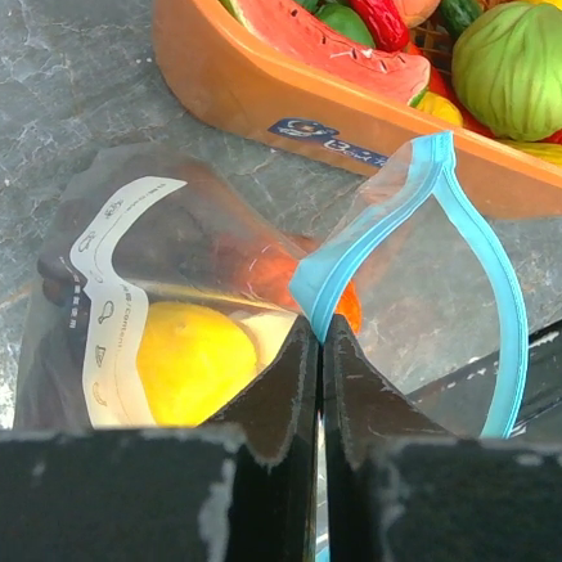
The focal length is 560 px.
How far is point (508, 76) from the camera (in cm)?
35.0
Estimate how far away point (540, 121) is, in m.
0.362
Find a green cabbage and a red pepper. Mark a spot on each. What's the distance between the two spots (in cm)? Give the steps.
Green cabbage: pixel (526, 50), depth ≈ 34.3 cm
Red pepper: pixel (367, 1), depth ≈ 34.6 cm
Difference in the image plane ≈ 10.4 cm
Depth difference = 34.6 - 34.3 = 0.3 cm
Distance = √(difference in the image plane² + depth difference²) = √(10.4² + 0.3²) = 10.4 cm
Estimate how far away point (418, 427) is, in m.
0.078
